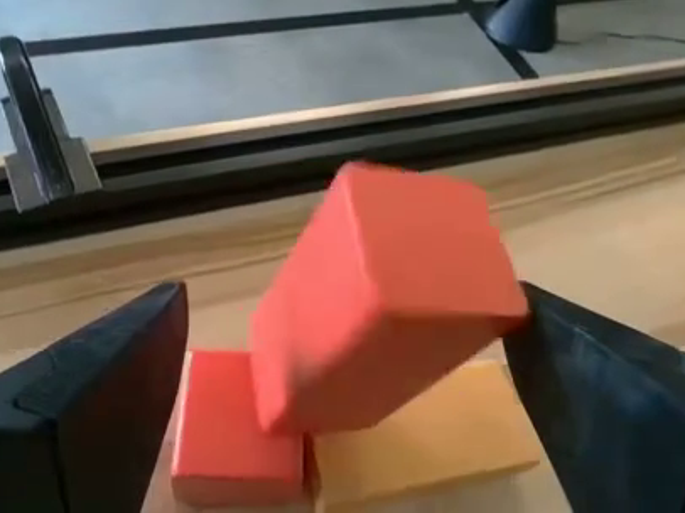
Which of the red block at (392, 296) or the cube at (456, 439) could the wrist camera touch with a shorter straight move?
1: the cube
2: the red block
2
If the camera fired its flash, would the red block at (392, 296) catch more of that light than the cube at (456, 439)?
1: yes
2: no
1
